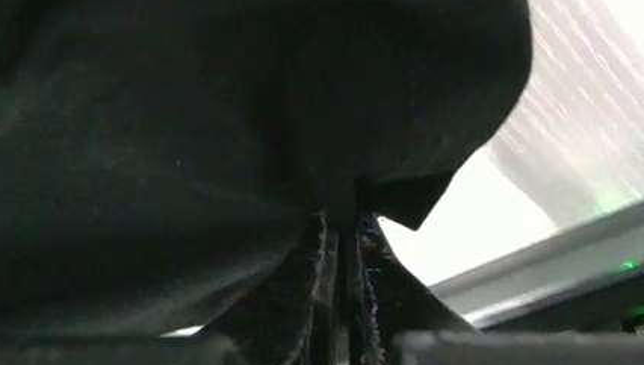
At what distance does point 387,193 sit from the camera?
0.161 metres

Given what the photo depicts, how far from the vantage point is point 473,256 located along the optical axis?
0.195 meters

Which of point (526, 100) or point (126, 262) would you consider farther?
point (126, 262)

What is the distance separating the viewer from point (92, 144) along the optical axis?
0.496 feet

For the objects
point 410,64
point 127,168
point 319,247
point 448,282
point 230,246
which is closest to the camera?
point 319,247

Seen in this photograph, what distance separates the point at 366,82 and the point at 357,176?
0.024 meters

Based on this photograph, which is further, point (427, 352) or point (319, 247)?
point (319, 247)

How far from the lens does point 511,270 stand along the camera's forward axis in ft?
0.667

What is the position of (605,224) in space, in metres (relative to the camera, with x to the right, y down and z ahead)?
(0.080, 0.012, 0.182)

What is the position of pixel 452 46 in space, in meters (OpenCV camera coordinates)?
(0.026, -0.028, 0.130)

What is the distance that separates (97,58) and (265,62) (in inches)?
1.34

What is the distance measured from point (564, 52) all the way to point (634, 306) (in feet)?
0.337

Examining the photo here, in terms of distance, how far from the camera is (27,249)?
18.0 cm

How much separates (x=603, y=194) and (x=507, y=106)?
0.161ft

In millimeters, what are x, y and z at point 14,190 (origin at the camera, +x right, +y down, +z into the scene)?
(-75, 2, 163)

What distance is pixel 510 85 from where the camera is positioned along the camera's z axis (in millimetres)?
136

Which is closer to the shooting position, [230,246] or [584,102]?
[584,102]

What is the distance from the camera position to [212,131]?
0.490ft

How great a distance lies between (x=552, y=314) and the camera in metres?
0.214

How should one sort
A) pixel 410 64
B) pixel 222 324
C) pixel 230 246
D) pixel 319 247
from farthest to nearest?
pixel 230 246 → pixel 410 64 → pixel 319 247 → pixel 222 324

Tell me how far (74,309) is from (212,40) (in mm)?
103

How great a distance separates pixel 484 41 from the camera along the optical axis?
128 millimetres

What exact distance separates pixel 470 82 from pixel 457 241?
66mm
